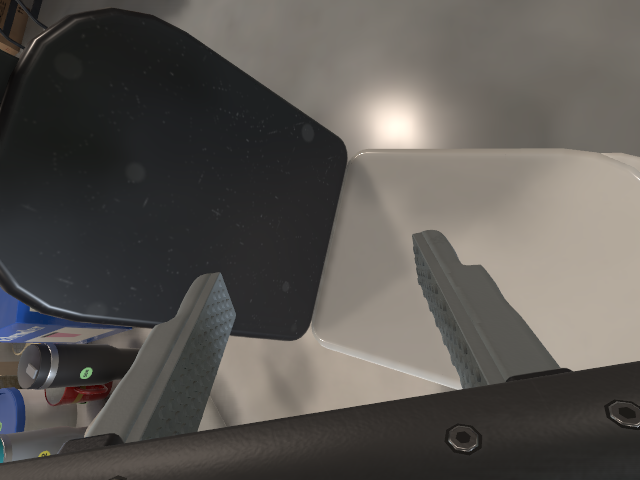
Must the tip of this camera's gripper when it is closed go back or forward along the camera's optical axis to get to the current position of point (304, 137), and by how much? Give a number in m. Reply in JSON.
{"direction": "forward", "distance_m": 0.170}

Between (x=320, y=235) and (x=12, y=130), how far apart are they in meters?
0.216

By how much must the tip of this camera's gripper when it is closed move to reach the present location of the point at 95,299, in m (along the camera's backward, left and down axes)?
(-0.068, 0.120, 0.019)

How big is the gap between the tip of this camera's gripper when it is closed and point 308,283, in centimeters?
18.8

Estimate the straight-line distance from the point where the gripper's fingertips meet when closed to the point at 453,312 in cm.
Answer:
6.2

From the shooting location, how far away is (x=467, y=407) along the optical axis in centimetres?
5.9

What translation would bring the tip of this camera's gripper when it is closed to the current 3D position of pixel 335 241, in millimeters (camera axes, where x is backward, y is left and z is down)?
(-205, -14, -12)

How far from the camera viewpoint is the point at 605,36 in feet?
4.085

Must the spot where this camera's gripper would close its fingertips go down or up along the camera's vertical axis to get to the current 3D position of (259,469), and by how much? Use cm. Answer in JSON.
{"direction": "down", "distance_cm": 1.9}

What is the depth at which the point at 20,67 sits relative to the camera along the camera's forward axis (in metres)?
0.190

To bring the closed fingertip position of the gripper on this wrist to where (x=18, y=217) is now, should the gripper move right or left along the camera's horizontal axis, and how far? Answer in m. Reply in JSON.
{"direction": "left", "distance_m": 0.142}

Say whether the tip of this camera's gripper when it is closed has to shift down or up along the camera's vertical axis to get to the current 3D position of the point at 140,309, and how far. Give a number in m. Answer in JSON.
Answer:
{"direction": "down", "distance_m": 0.027}

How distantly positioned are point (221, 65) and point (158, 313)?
16.1 cm

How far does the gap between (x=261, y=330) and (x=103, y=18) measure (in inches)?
8.50

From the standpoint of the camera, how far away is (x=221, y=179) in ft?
0.888

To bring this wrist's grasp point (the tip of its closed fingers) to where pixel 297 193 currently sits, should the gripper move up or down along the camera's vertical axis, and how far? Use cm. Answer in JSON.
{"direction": "up", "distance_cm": 5.0}

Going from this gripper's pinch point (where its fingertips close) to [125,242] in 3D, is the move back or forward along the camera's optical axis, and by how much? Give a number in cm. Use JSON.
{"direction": "forward", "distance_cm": 7.7}

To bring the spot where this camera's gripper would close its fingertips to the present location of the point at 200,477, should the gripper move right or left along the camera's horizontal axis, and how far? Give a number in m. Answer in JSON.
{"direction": "left", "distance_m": 0.017}

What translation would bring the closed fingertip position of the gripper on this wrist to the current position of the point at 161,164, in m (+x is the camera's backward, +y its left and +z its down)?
(-0.088, 0.093, -0.058)

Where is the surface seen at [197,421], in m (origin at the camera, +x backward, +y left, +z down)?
(-0.111, 0.033, 0.049)
